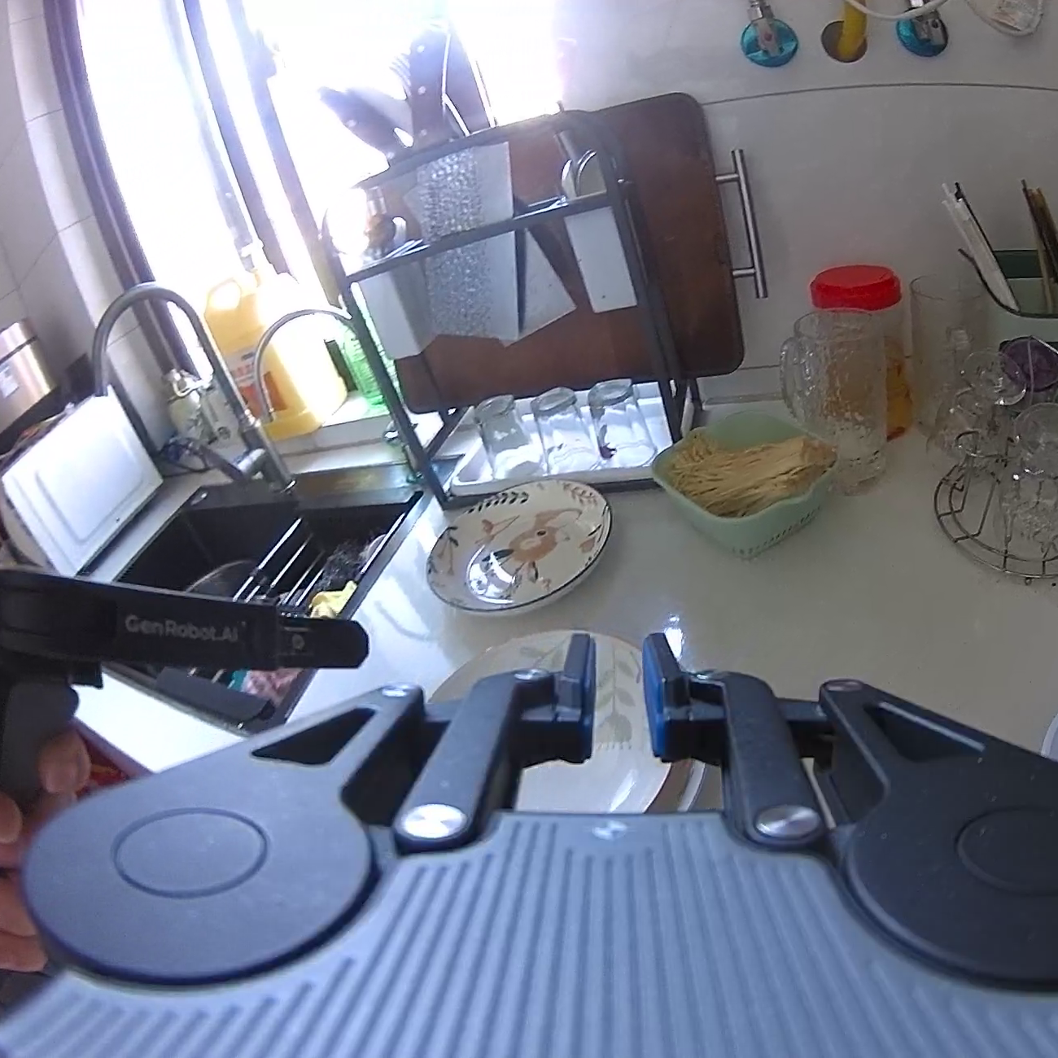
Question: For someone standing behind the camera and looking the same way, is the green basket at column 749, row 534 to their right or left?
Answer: Right.

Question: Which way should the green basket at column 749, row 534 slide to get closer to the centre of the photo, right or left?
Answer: Left.

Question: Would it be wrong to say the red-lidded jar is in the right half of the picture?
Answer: No.

